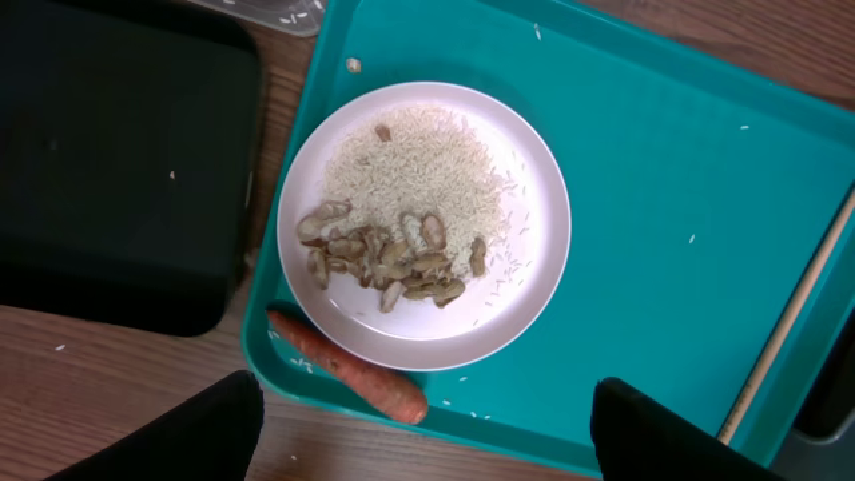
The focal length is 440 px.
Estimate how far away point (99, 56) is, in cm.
25.9
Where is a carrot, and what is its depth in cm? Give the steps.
Pixel: (381, 386)
Opposite edges: (269, 311), (423, 414)
Span in pixels = √((423 − 269)² + (414 − 311)²) = 185 px
Physical span ≈ 12.6 cm
Depth = focal length × physical span / span in pixels = 440 × 12.6 / 185 = 30.0 cm
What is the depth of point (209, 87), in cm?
26.6
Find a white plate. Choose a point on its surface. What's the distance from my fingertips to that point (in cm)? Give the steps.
Where the fingertips would meet: pixel (423, 395), depth ≈ 9.5 cm
White plate: pixel (422, 338), depth ≈ 30.8 cm
Forward = object depth − fingertip depth = 30.8 − 9.5 = 21.3 cm
Right of the fingertips ≈ -0.3 cm
Down from the fingertips ≈ 3.5 cm
Straight-line distance = √(forward² + right² + down²) = √(21.3² + (-0.3)² + 3.5²) = 21.6 cm
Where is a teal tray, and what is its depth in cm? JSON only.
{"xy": [704, 155], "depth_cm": 29.8}
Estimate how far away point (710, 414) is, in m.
0.342
